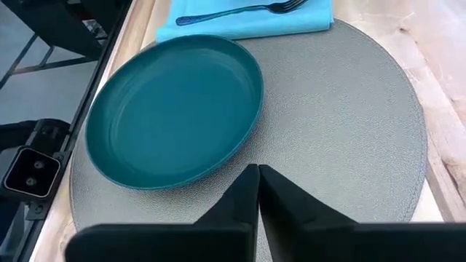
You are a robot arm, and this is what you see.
The round teal plate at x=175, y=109 within 40 cm of the fingers' ends? (Y/N) Answer: Y
